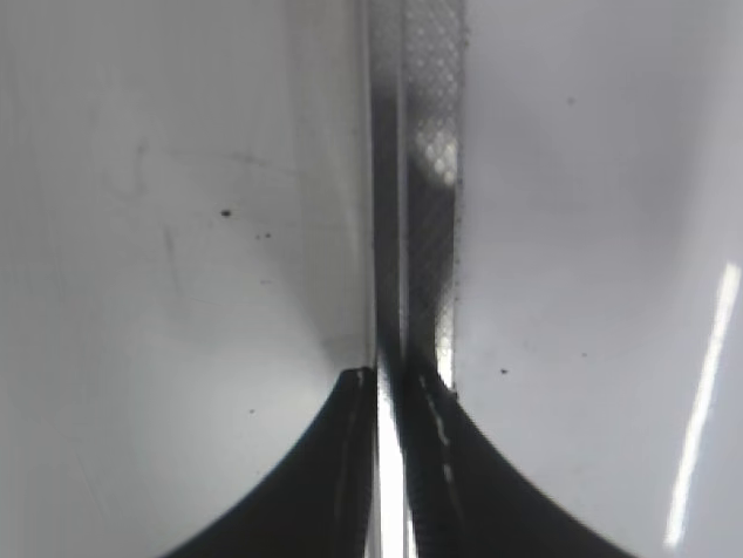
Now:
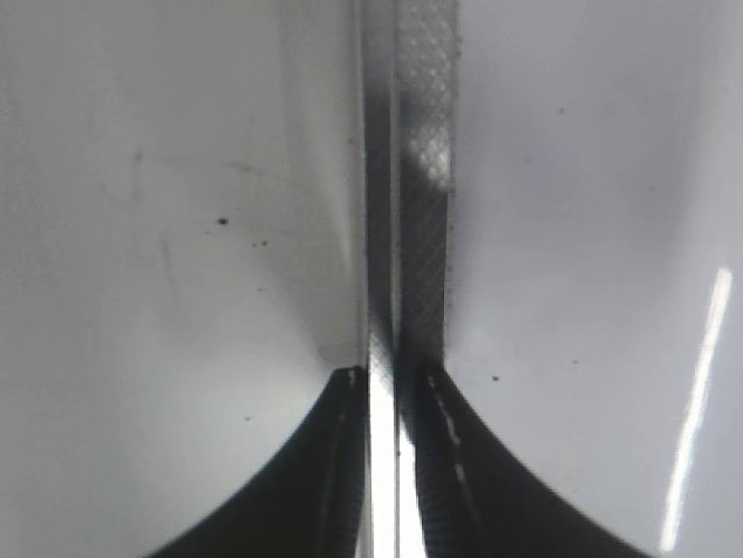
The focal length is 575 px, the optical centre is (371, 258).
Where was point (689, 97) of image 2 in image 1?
[701, 87]
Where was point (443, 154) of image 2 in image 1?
[451, 145]
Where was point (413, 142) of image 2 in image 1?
[420, 134]
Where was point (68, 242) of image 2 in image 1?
[69, 235]
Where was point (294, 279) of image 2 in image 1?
[299, 272]
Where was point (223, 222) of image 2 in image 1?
[226, 214]
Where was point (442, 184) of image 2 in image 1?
[449, 176]
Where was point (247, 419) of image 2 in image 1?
[252, 414]
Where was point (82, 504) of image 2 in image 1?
[85, 500]
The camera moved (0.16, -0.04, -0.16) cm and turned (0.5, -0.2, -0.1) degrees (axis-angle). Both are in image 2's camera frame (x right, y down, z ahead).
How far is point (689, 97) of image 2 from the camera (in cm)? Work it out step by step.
In image 1: (701, 87)
Lens distortion: small
With the camera's turn undone = (701, 87) rotated by (-0.5, 0.2, 0.1) degrees = (703, 93)
Disparity in x = 703 - 689 = 14 px
Pixels from centre = 703 - 371 = 332 px
Depth = (focal length * move right - pixels from centre * move ahead) / disparity = (575 * 0.16 - 332 * (-0.16)) / 14 = (92 - (-53.12)) / 14 = 145.12 / 14 = 10.4 cm
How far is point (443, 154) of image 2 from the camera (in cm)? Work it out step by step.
In image 1: (451, 145)
Lens distortion: small
With the camera's turn undone = (451, 145) rotated by (-0.5, 0.2, 0.1) degrees = (453, 150)
Disparity in x = 453 - 443 = 10 px
Pixels from centre = 453 - 371 = 82 px
Depth = (focal length * move right - pixels from centre * move ahead) / disparity = (575 * 0.16 - 82 * (-0.16)) / 10 = (92 - (-13.12)) / 10 = 105.12 / 10 = 10.5 cm
